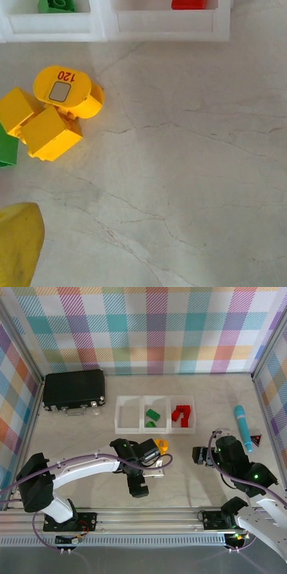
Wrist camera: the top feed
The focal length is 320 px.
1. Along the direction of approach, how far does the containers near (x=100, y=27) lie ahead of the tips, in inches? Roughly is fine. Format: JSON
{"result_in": 9}
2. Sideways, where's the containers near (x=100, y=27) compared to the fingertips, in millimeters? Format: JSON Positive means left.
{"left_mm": 81}
